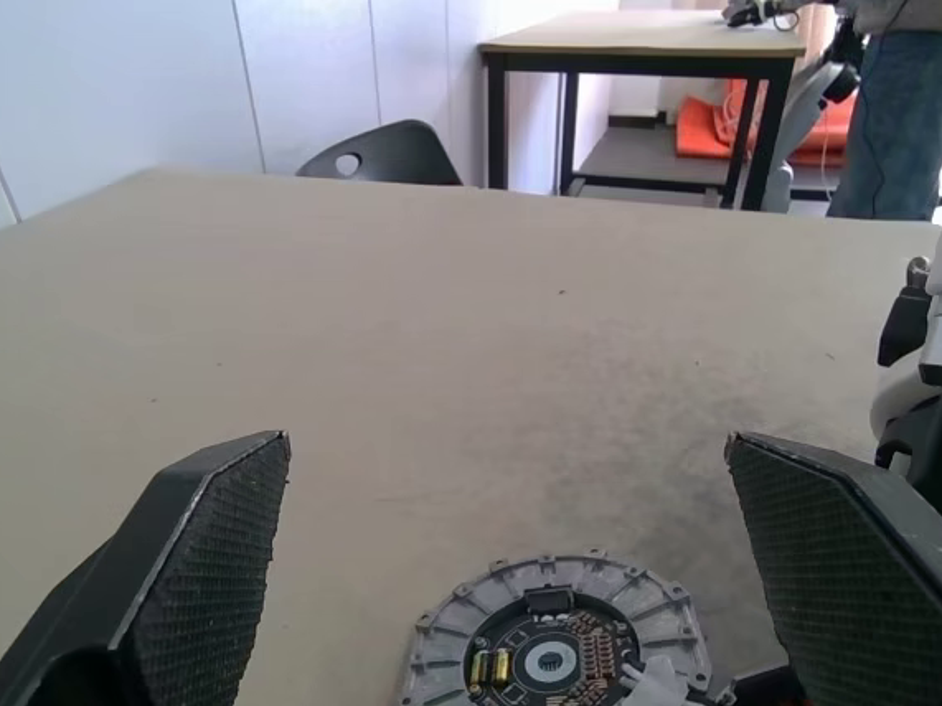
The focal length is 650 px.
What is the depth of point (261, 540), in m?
0.093
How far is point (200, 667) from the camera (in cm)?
7.1
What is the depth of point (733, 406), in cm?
32.9
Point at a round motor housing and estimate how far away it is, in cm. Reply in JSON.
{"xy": [513, 685], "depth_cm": 18.5}
